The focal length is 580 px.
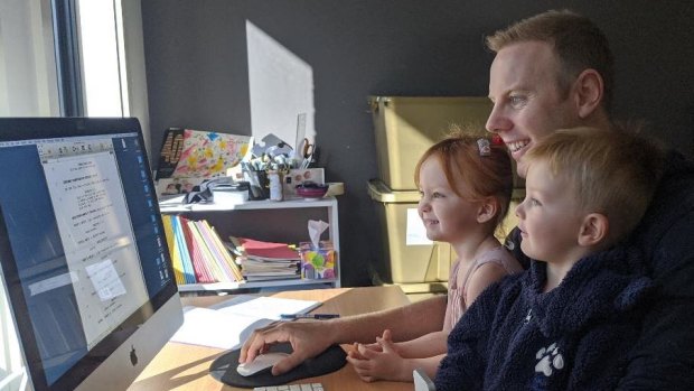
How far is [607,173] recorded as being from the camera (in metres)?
0.85

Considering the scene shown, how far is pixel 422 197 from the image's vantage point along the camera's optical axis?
1390 mm

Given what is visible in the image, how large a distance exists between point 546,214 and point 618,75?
2.53 m

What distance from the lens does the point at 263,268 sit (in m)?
2.54

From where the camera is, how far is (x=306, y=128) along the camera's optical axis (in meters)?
2.92

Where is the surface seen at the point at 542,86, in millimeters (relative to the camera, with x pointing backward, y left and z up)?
(-1162, -392, 218)

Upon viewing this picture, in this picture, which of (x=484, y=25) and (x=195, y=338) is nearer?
(x=195, y=338)

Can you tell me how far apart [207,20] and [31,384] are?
247 centimetres

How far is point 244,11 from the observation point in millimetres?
2838

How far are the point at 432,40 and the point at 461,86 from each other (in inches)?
10.9

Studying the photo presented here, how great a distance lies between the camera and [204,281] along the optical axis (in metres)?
2.52

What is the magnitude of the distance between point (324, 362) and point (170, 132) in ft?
6.40

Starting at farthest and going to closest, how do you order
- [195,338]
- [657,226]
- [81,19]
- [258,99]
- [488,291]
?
[258,99] > [81,19] > [195,338] > [488,291] > [657,226]

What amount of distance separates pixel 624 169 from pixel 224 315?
0.97 m

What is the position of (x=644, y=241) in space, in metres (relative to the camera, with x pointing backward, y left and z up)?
(-0.85, -0.44, -0.07)

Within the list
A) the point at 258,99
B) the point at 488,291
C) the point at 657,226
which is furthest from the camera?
the point at 258,99

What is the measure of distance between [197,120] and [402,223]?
1.13 metres

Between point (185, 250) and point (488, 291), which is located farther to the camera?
point (185, 250)

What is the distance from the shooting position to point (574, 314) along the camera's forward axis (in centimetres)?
83

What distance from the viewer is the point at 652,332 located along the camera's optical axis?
765mm

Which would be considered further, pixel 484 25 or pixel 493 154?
pixel 484 25

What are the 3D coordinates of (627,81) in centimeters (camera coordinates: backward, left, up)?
(-308, -149, 61)

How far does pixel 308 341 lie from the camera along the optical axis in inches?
44.8
